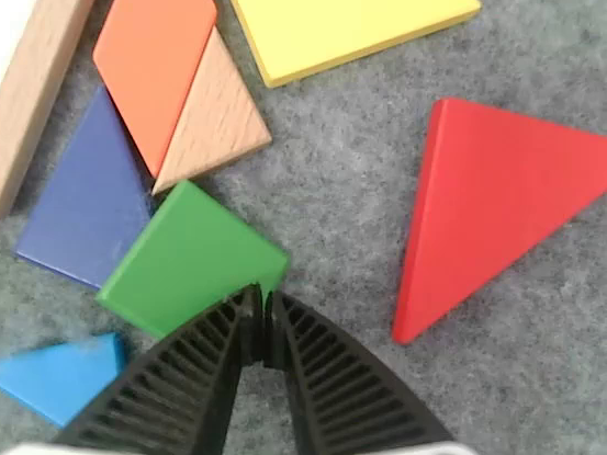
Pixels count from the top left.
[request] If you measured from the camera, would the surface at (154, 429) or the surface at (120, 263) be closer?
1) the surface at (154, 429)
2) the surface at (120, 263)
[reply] 1
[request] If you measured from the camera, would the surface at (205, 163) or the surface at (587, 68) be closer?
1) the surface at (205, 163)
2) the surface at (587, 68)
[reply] 1
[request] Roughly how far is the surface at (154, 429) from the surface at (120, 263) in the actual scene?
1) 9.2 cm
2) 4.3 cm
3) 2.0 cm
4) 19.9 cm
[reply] 2
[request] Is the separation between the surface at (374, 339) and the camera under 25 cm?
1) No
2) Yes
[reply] 2
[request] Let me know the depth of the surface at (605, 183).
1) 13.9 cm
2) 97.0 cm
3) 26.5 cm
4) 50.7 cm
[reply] 1
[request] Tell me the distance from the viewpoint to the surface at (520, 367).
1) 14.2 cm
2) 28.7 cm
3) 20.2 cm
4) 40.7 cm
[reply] 1
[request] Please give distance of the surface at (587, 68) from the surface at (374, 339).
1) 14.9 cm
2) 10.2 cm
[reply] 2
